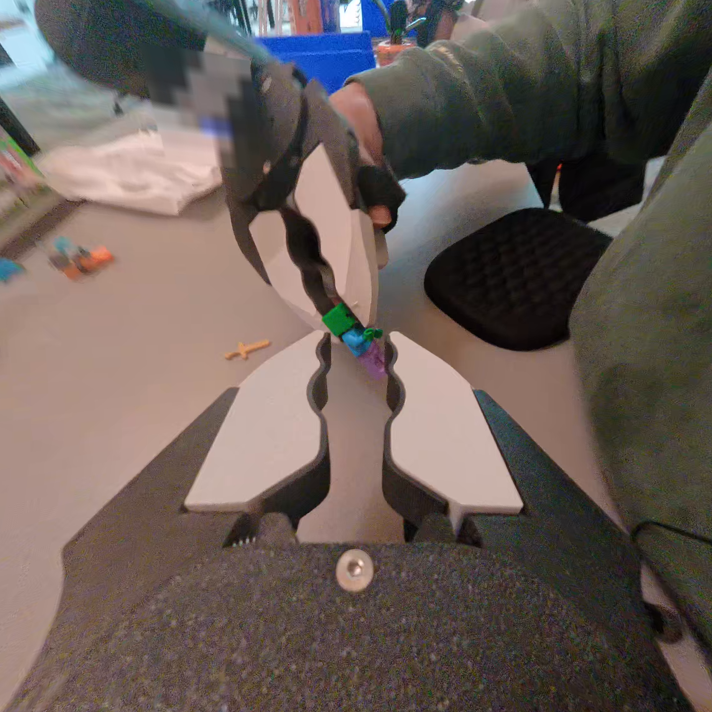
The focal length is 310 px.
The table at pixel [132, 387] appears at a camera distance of 0.232m.
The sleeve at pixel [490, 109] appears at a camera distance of 0.247m.
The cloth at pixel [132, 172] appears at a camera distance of 0.384m.
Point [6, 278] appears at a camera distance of 0.316m.
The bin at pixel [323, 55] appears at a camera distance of 0.431m.
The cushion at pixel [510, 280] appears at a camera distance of 0.254m.
